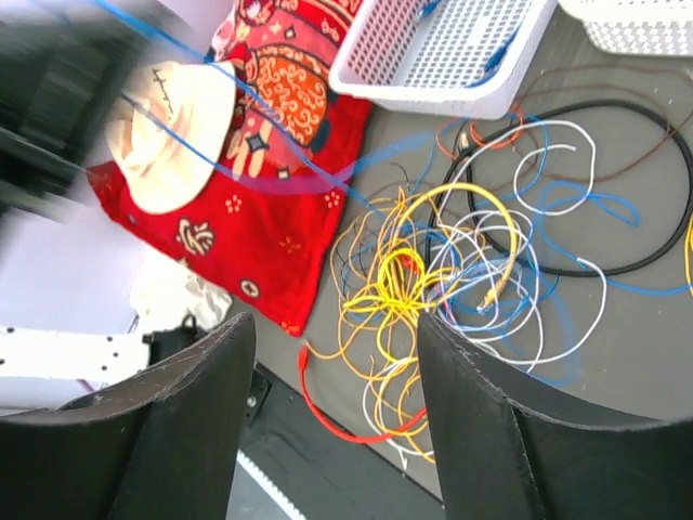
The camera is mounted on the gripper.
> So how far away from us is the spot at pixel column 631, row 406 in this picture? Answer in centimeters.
37.5 cm.
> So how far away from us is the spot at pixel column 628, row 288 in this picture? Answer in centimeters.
40.4 cm.
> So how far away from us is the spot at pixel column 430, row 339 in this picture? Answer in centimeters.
12.8 cm.
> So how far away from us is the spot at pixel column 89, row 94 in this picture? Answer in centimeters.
18.0 cm.
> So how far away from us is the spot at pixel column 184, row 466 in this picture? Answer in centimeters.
8.1 cm.
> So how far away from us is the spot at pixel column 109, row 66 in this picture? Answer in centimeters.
17.7 cm.
